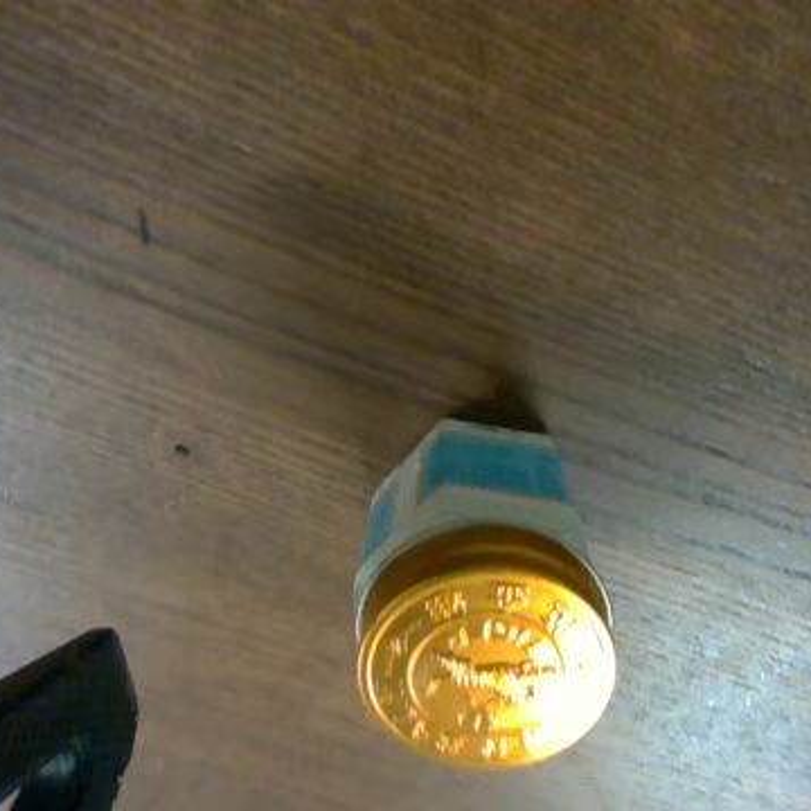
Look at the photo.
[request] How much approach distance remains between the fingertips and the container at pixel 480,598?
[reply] The container at pixel 480,598: 0.3 inches.
